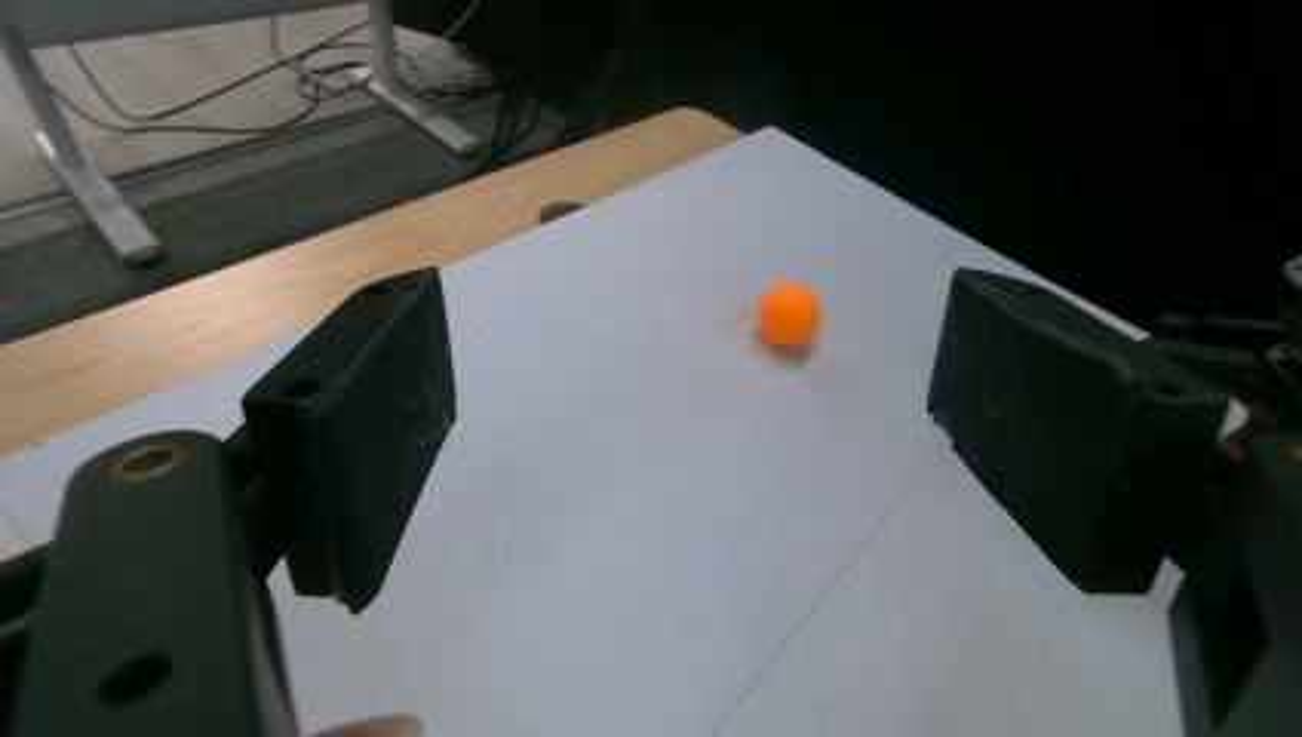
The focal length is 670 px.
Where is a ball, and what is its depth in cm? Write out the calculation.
Position in the image: (790, 314)
Endpoints: (789, 284), (789, 351)
Span in the image = 351 - 284 = 67 px
Physical span ≈ 4.2 cm
Depth = focal length * physical span / span in the image = 670 * 4.2 / 67 = 42.0 cm
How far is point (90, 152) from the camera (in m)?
1.572
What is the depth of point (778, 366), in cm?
42.1
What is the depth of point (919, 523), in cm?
35.6
